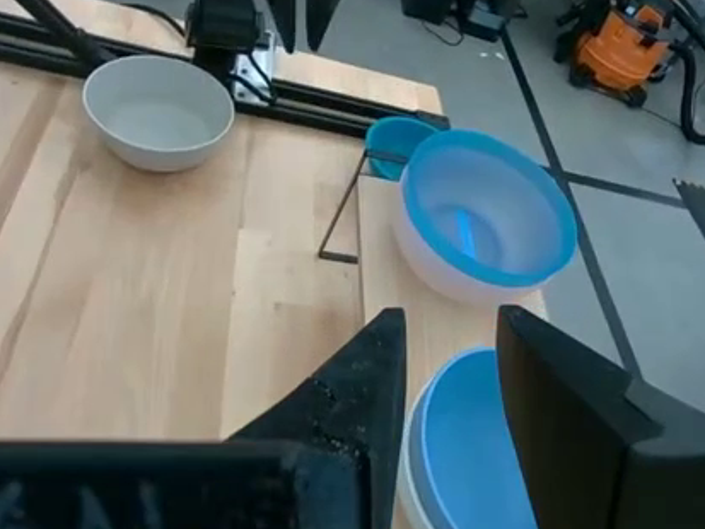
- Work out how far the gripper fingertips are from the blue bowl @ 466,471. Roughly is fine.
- My estimate: 0.32 m.
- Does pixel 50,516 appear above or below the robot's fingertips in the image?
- Pixel 50,516 appears below the robot's fingertips in the image.
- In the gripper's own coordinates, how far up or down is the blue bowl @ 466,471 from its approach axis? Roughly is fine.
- You'd move 0.24 m down.
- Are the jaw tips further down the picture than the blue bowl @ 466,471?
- No.
